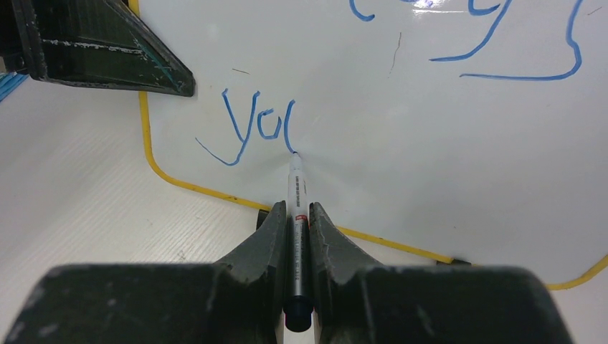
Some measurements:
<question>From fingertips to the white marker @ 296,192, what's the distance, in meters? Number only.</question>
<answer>0.011</answer>
